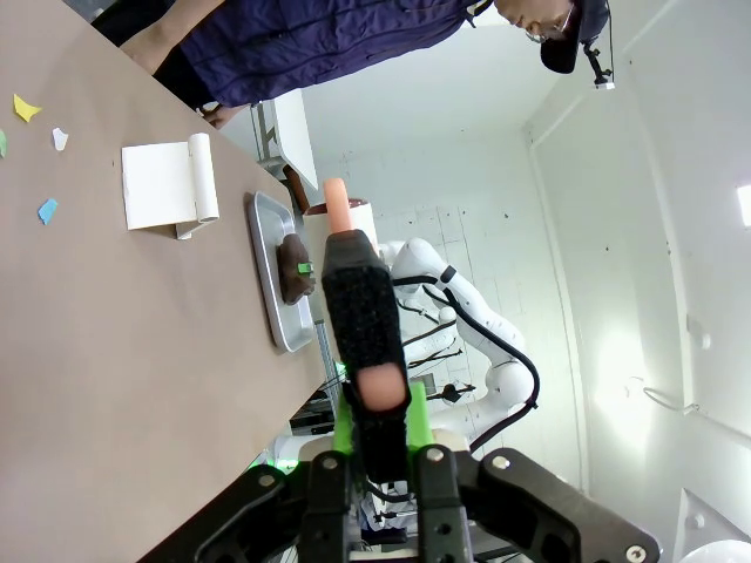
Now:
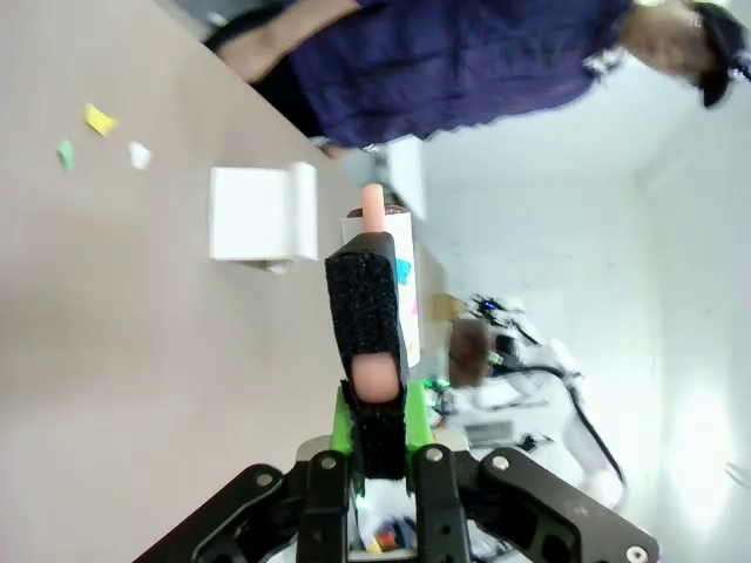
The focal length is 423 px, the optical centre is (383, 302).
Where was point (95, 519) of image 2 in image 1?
[60, 482]
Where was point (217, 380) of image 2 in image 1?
[147, 342]
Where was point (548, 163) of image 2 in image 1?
[435, 123]
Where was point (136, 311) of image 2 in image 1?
[69, 280]
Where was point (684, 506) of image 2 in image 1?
[616, 431]
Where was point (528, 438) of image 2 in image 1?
[450, 387]
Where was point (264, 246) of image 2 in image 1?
[175, 214]
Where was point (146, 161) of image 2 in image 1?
[64, 143]
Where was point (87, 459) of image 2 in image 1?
[44, 422]
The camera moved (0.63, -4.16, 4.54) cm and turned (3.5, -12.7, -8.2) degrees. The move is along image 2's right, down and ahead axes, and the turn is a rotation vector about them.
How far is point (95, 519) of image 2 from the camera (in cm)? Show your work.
Match in image 1: (60, 482)
Lens distortion: too large to triangulate
Depth by eye ≈ 24.1 cm
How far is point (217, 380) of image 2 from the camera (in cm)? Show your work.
Match in image 1: (147, 342)
Lens distortion: too large to triangulate
Depth by eye ≈ 42.2 cm
